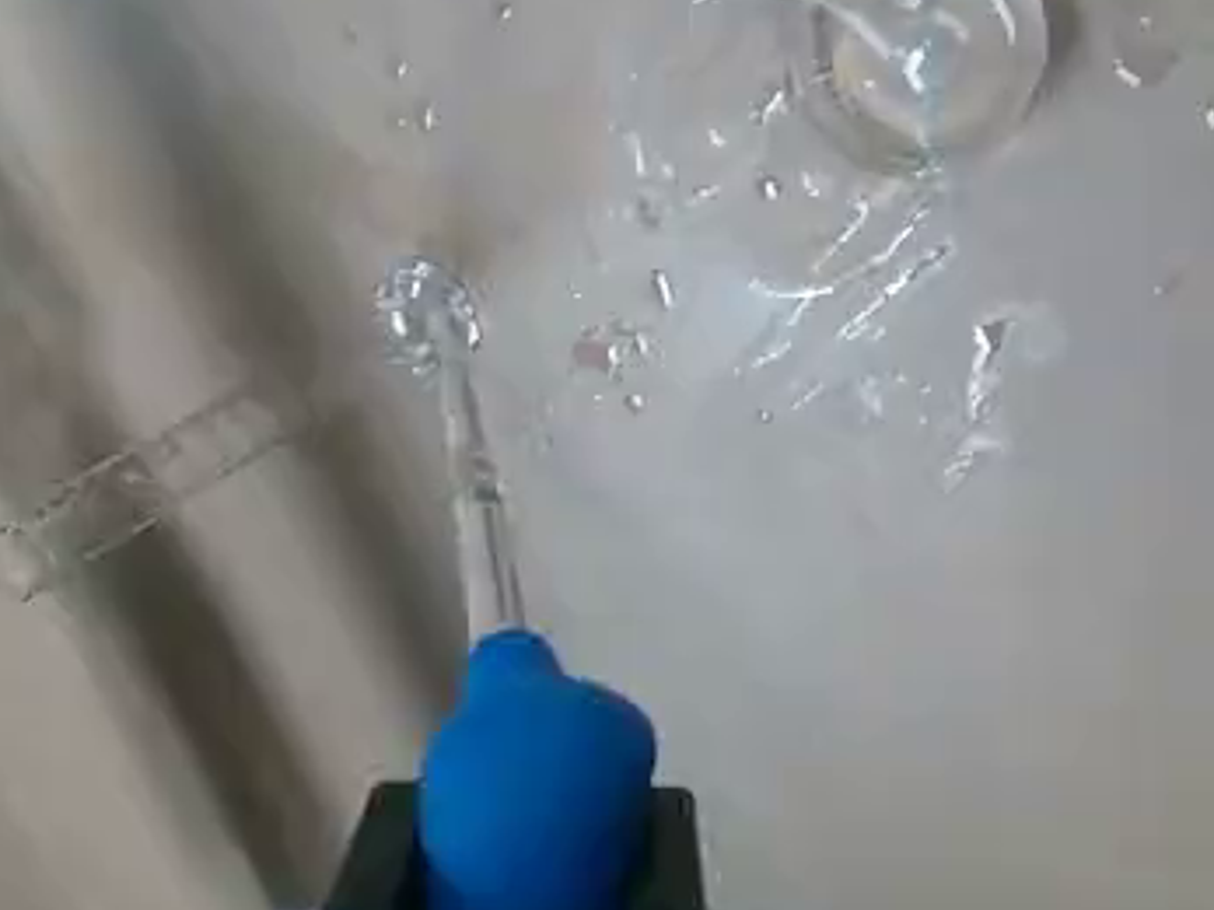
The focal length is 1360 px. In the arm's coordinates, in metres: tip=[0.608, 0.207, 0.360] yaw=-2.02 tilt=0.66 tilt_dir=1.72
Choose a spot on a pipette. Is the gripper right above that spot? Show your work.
Pipette: at (491, 684)
Spot straight below the gripper: (1204, 106)
Error right in the image ~ -0.006 m
Error up in the image ~ 0.019 m, after correcting for the viewing angle (in raw pixels, the point is below the landing spot)
Image right, in the arm's axes = (cos(yaw), sin(yaw)) = (cos(-2.02), sin(-2.02)) = (-0.434, -0.901)
Image up, in the arm's axes = (-sin(yaw), cos(yaw)) = (0.901, -0.434)
Move = error right * image right + error up * image up = -0.006 * (-0.434, -0.901) + 0.019 * (0.901, -0.434) = (0.020, -0.003) m
Goal = tip + move = (0.608, 0.207) + (0.020, -0.003) = (0.628, 0.204) m
Length of the move = sqrt(0.020**2 + (-0.003)**2) = 0.02022 m
Lined up (within 0.02 m)? 0.02022 >= 0.02, so no
